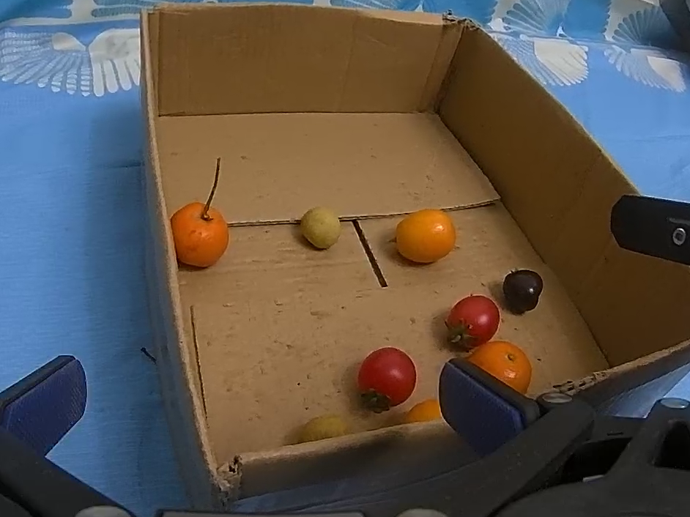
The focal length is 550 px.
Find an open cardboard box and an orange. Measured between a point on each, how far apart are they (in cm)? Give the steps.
Open cardboard box: at (516, 122), depth ≈ 39.2 cm
Orange: at (425, 237), depth ≈ 35.0 cm
Gap in the image plane ≈ 12.8 cm
Depth gap = 39.2 − 35.0 = 4.2 cm
Straight-line distance = √(gap in the image plane² + depth gap²) = √(12.8² + 4.2²) = 13.5 cm
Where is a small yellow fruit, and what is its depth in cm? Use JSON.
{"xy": [318, 225], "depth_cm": 36.0}
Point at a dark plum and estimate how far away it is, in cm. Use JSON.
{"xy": [522, 290], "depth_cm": 32.7}
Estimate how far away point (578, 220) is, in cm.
33.4
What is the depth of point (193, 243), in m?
0.327
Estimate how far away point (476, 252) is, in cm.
37.6
